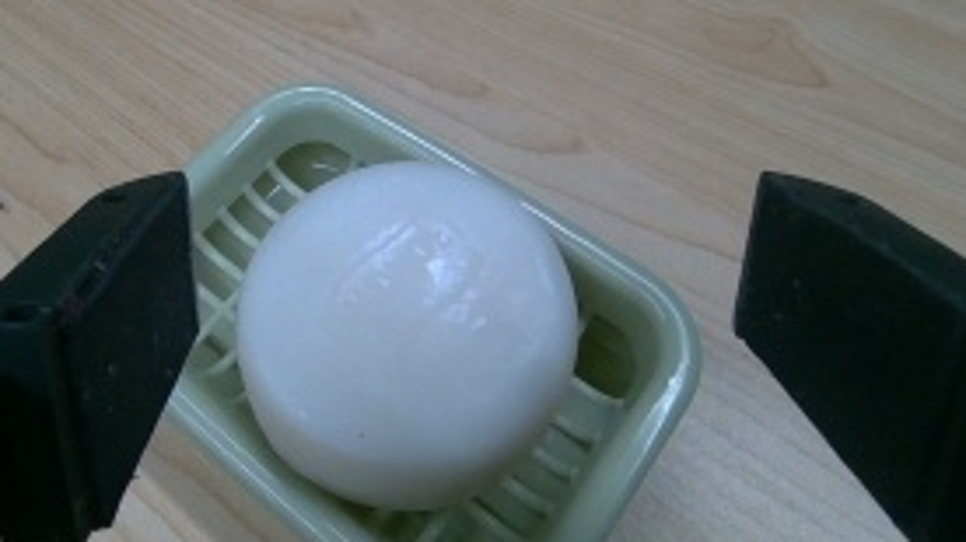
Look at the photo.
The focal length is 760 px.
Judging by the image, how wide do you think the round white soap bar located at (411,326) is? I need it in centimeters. To fit around the round white soap bar located at (411,326), the fingers should spread 6.3 centimetres.
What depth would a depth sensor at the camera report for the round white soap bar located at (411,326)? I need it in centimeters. The round white soap bar located at (411,326) has a depth from the camera of 13.6 centimetres.
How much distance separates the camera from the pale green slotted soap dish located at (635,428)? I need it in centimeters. The image puts the pale green slotted soap dish located at (635,428) at a depth of 14.4 centimetres.
